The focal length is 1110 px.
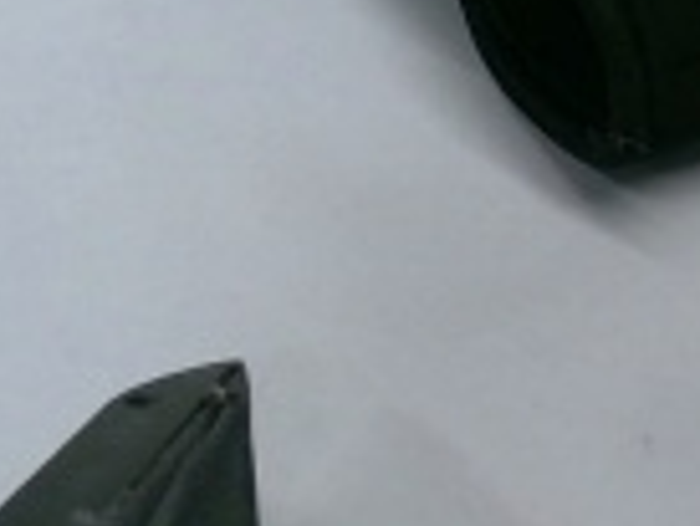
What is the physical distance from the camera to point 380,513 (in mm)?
110

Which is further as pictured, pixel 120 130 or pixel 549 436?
pixel 120 130

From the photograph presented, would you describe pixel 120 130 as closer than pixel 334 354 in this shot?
No

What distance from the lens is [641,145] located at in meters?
0.121

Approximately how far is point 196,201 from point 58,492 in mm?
66

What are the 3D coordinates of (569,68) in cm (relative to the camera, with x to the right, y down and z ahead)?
(2.6, -2.3, 13.0)

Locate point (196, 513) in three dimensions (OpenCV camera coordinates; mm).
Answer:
(-11, 18, 81)

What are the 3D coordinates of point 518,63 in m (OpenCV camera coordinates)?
(0.021, -0.024, 0.134)

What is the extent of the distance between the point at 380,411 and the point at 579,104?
0.043 m

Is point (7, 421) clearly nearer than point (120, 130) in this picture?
Yes

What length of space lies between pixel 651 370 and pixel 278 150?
53 mm

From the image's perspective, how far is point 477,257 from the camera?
0.410 ft

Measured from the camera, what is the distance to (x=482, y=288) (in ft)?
0.402

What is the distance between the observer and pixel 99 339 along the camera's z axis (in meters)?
0.127

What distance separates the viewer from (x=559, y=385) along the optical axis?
0.375 ft

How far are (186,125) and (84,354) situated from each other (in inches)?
1.29

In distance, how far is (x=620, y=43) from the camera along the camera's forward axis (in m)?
0.115

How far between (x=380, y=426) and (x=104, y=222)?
43mm

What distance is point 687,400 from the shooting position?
111 millimetres

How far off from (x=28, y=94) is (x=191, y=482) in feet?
0.276

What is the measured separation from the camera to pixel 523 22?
134 mm
